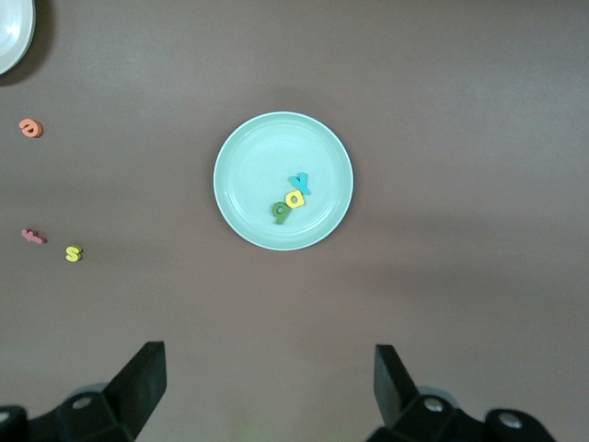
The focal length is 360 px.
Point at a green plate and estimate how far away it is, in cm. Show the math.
Location: (237, 180)
Endpoints: (213, 181), (353, 181)
Size in pixels = 353 - 213 = 140 px
True size ≈ 20.0 cm
Distance from the camera = focal length × true size / size in pixels = 360 × 20.0 / 140 = 51.4 cm
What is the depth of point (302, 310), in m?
0.584
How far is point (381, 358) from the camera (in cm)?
13.6
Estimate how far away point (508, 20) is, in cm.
47.5
